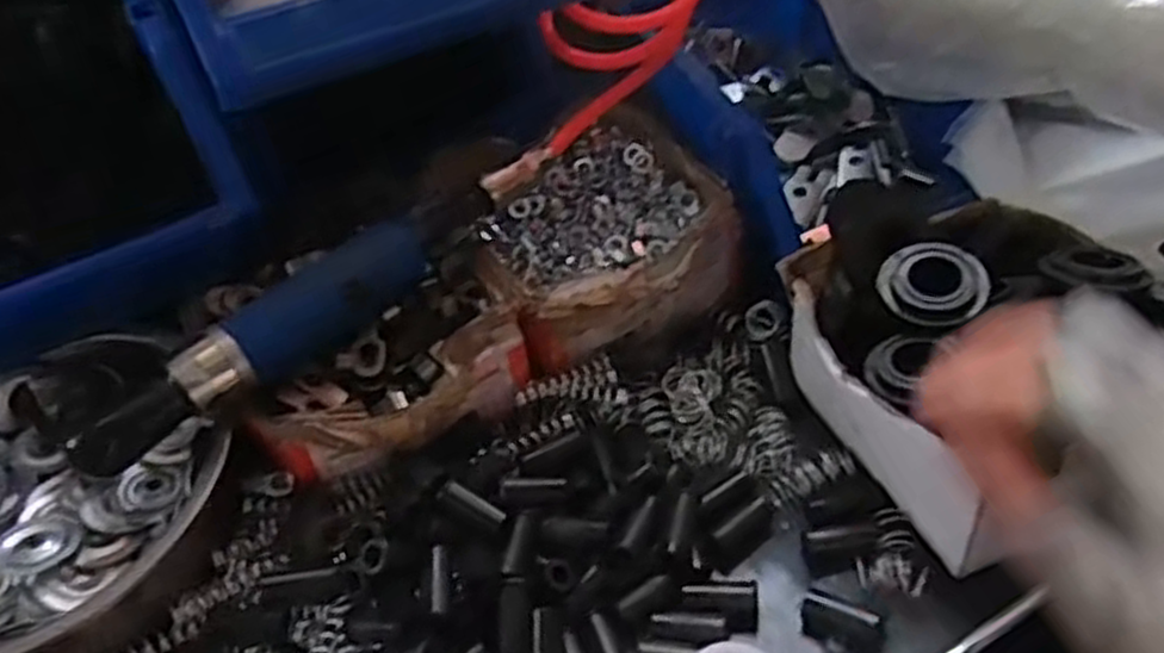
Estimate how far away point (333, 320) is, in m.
0.416
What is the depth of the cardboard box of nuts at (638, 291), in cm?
52.9
